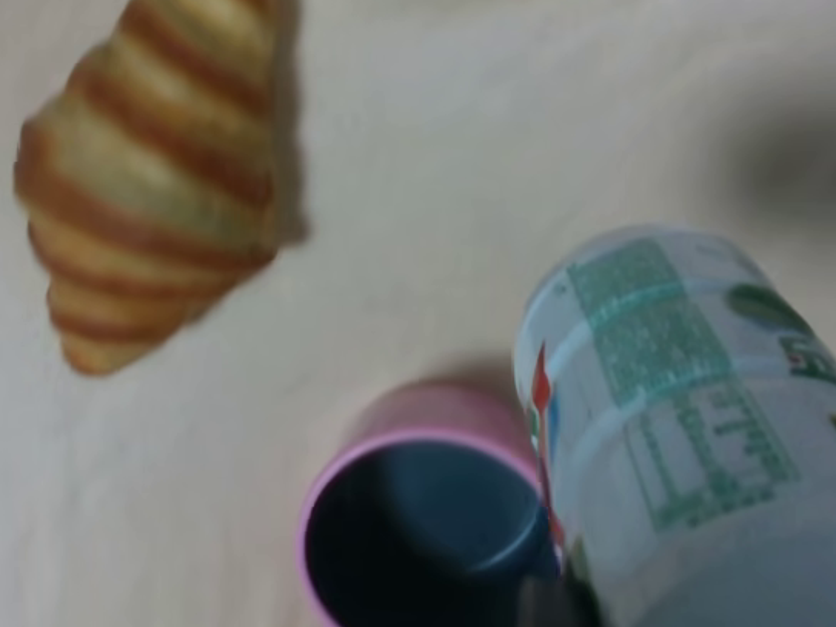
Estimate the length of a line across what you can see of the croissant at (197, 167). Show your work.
True size ≈ 8.5 cm
Opposite edges: (14, 174), (298, 164)
Size in pixels = √((298 − 14)² + (174 − 164)²) = 284 px
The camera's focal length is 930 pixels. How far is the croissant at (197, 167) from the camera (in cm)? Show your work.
Depth = focal length × true size / size in pixels = 930 × 8.5 / 284 = 27.8 cm
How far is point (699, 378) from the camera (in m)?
0.12
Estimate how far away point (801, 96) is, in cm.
28.6
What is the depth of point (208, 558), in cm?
34.9
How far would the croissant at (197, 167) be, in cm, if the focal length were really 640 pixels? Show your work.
Depth = focal length × true size / size in pixels = 640 × 8.5 / 284 = 19.2 cm
